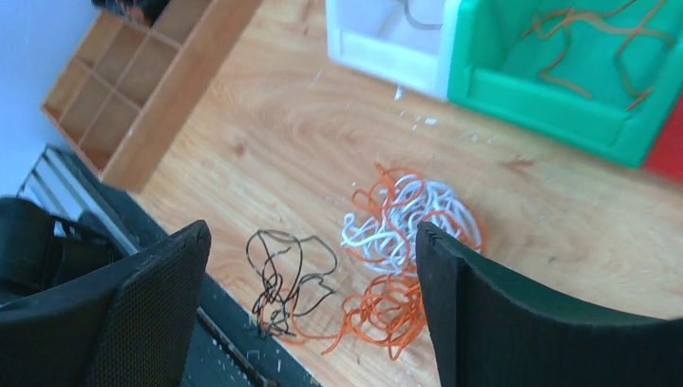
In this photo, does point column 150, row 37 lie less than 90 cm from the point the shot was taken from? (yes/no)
yes
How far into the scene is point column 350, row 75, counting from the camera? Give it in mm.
377 mm
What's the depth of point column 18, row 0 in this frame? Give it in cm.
52.8 cm
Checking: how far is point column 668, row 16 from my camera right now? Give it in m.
0.260 m
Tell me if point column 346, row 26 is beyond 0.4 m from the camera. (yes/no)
no
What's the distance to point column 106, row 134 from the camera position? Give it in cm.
49.9 cm
